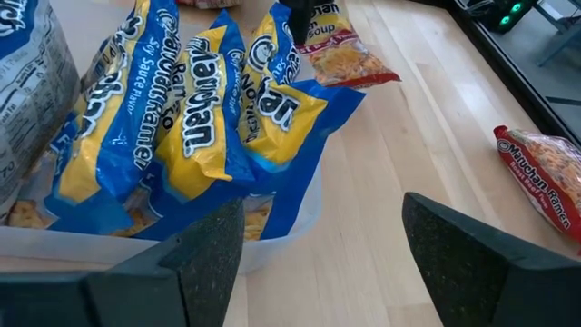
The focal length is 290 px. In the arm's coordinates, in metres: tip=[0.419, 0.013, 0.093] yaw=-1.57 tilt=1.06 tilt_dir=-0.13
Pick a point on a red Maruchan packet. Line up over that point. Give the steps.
Red Maruchan packet: pixel (541, 157)
Spot straight below the gripper: (269, 291)
Offset right in the picture ≈ 0.250 m
Offset up in the picture ≈ 0.125 m
Picture right, in the arm's axes = (cos(yaw), sin(yaw)) = (cos(-1.57), sin(-1.57)) = (0.001, -1.000)
Picture up, in the arm's axes = (-sin(yaw), cos(yaw)) = (1.000, 0.001)
Move = offset right × picture right + offset up × picture up = 0.250 × (0.001, -1.000) + 0.125 × (1.000, 0.001) = (0.125, -0.250) m
Target = tip + move = (0.419, 0.013) + (0.125, -0.250) = (0.544, -0.237) m
Length of the move = √(0.125² + (-0.250)²) = 0.280 m
Already lined up (within 0.02 m)? 0.280 ≥ 0.02, so no
